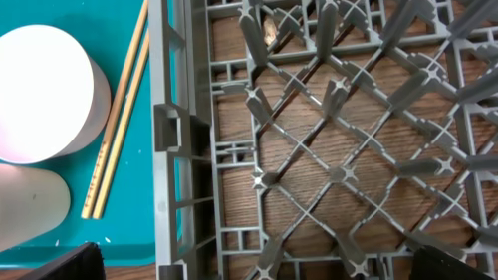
What's the lateral misalignment of the rack seen at [359, 115] relative to the jaws in cm? Round it.
Right: 9 cm.
Tool tip moves 10 cm along its heading. Still short of the rack seen at [359, 115] afterwards? (yes/no)
Yes.
